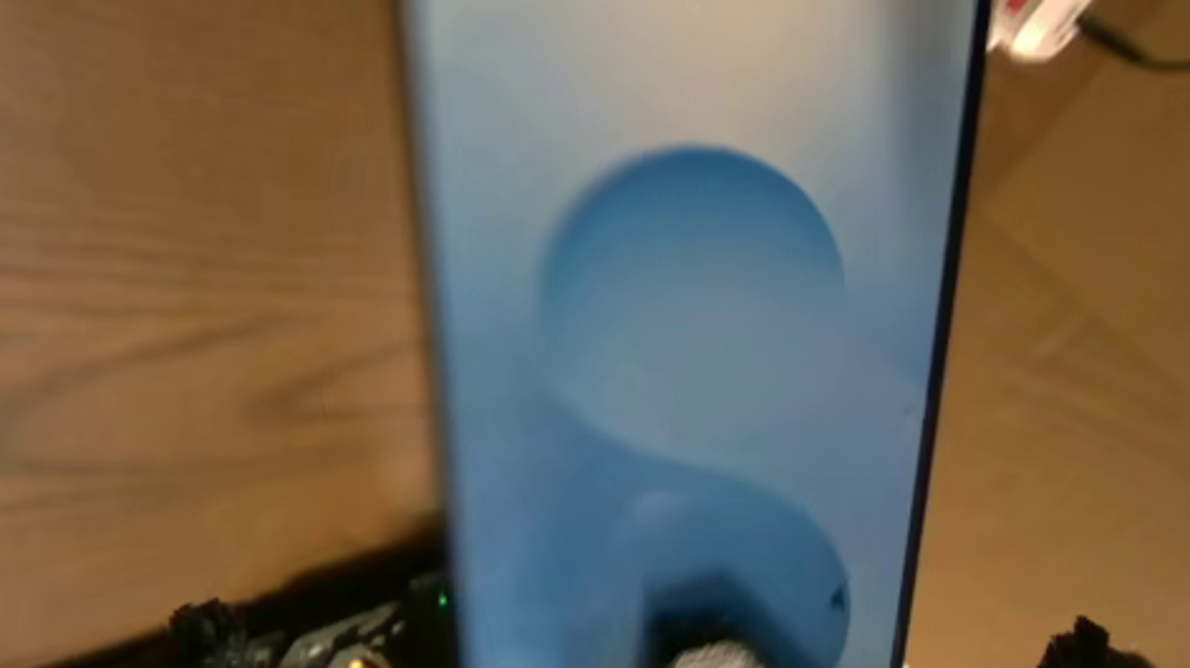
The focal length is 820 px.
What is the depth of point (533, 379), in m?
0.11
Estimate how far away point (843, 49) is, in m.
0.10
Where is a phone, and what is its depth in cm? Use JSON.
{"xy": [697, 97], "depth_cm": 9.9}
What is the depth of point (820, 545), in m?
0.12
